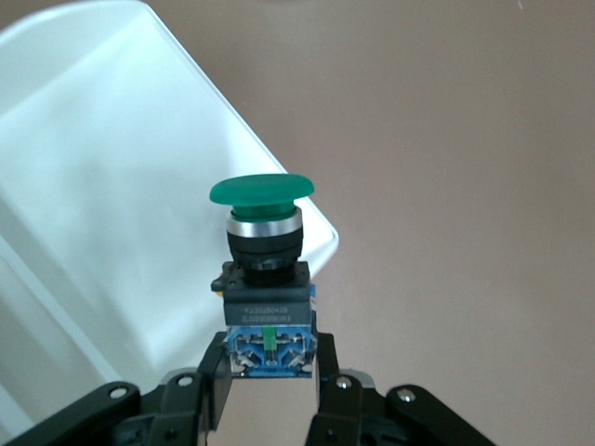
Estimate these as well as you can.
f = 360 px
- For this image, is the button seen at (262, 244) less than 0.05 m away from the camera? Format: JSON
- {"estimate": false}
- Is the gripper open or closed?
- The gripper is partly open, with its fingers closed around an object.
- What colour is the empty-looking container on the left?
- White
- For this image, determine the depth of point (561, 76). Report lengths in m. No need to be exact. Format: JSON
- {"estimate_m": 0.42}
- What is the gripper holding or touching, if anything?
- A push button switch
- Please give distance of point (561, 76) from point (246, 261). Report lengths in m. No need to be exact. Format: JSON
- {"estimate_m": 0.47}
